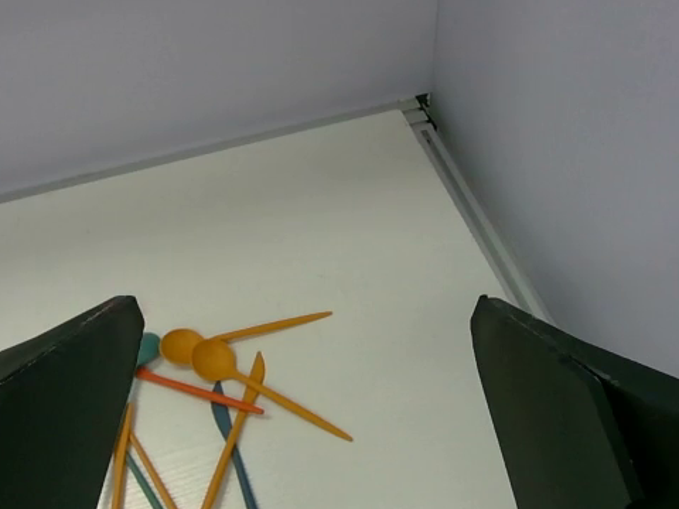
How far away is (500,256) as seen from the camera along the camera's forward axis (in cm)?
62.1

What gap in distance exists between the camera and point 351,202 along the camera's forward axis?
667mm

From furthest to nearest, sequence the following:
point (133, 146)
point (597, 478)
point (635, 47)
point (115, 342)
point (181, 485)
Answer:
point (133, 146) → point (181, 485) → point (635, 47) → point (115, 342) → point (597, 478)

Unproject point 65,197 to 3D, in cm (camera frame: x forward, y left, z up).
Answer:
(70.0, 35.7, 7.5)

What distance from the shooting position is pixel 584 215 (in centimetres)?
50.2

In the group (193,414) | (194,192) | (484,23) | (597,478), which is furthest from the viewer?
(194,192)

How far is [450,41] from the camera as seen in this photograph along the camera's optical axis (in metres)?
0.678

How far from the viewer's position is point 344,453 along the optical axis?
49.3 centimetres

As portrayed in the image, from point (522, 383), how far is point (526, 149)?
496 mm

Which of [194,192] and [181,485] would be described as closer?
[181,485]

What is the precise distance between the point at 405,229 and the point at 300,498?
0.305 meters

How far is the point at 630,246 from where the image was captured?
0.454m

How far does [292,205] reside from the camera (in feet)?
2.198

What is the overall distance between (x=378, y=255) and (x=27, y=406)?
1.767 ft

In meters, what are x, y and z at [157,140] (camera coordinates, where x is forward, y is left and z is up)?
(0.739, 0.248, 0.155)

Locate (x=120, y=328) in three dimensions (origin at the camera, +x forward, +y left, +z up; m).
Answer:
(0.133, 0.053, -0.018)

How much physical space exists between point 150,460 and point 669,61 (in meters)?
0.508

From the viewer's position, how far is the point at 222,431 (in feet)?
1.663

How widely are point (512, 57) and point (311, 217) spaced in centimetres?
27.4

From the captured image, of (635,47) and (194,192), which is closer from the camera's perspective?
(635,47)

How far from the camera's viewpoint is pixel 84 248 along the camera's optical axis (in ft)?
2.120

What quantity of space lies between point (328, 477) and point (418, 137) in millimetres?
445
